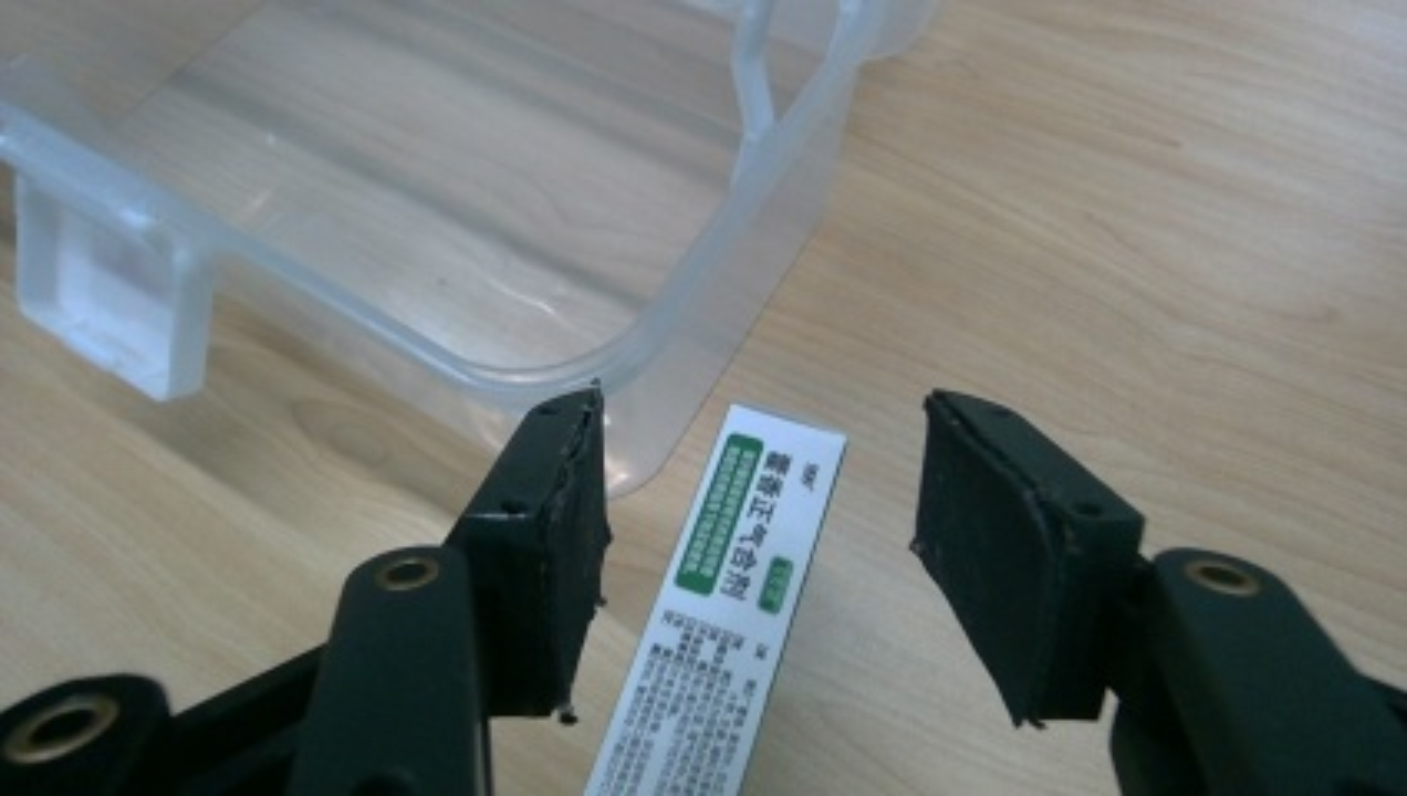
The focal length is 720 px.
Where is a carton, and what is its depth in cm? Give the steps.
Pixel: (731, 618)
Edge pixels: (659, 594), (784, 640)
Apparent span = sqrt((784 - 659)^2 + (640 - 594)^2) = 133 px
Actual span: about 2.6 cm
Distance = focal length * actual span / apparent span = 720 * 2.6 / 133 = 14.1 cm
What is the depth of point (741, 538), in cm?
15.0
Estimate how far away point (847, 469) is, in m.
0.255
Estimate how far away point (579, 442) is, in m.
0.090
